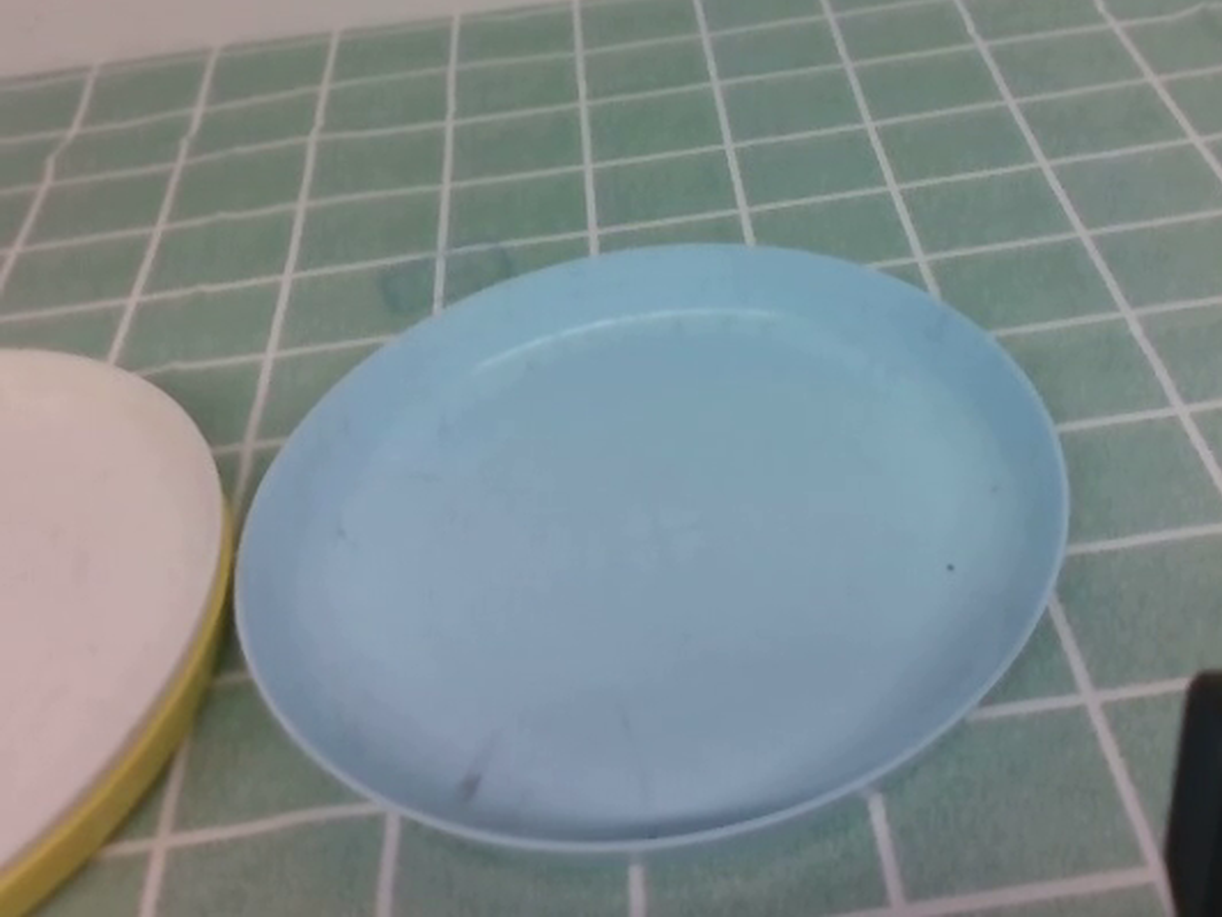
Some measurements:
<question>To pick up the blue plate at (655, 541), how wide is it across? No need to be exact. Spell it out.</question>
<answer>nineteen centimetres</answer>
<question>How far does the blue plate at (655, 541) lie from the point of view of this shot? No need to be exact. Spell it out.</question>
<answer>thirty-three centimetres</answer>
